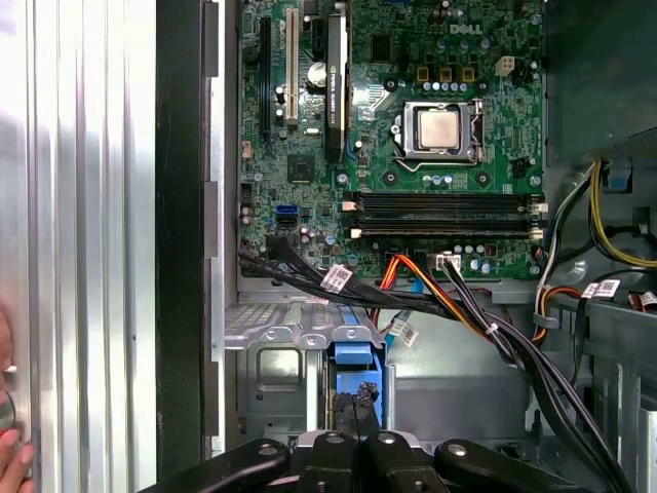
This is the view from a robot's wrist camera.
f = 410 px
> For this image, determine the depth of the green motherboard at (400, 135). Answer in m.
0.324 meters
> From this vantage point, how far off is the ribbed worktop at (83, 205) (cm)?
33.6 centimeters
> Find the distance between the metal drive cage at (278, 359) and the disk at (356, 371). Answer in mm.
165 millimeters
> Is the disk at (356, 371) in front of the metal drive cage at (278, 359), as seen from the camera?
yep
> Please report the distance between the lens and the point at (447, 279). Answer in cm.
30.3 centimeters
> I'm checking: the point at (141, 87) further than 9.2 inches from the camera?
yep
